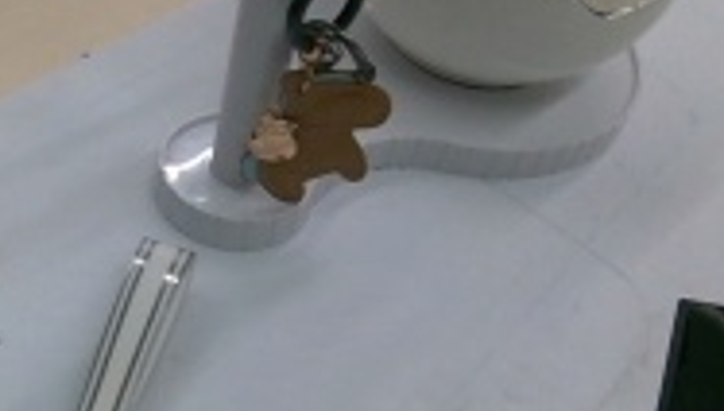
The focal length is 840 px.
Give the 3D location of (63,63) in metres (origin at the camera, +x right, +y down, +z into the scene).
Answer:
(-0.135, -0.065, 0.372)

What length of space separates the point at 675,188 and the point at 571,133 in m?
0.05

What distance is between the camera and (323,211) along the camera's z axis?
32.1cm

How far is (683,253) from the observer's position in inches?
13.96

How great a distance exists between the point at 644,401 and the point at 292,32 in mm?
167

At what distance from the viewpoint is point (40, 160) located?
0.30 meters

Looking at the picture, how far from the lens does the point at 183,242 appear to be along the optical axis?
29.3cm

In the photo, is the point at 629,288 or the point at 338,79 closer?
the point at 338,79

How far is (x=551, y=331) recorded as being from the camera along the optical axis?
12.14 inches

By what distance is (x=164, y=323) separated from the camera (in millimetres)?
252

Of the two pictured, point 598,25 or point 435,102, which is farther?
point 435,102

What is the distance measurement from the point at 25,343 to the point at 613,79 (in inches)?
11.03

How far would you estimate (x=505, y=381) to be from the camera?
0.942 feet

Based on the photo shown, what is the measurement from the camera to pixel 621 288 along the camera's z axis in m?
0.33

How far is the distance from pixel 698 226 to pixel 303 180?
0.17 meters

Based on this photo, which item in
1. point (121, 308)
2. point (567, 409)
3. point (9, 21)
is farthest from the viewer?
point (9, 21)

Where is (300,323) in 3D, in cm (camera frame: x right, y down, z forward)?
(-2.1, 3.9, 28.1)

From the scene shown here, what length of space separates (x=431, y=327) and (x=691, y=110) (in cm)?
19.8

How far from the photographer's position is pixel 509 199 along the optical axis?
0.35 meters

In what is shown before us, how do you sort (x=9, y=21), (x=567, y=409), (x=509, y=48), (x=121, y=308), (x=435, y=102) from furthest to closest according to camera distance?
(x=9, y=21)
(x=435, y=102)
(x=509, y=48)
(x=567, y=409)
(x=121, y=308)

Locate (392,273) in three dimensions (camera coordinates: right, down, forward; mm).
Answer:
(10, 24, 308)

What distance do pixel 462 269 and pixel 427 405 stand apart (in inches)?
2.48
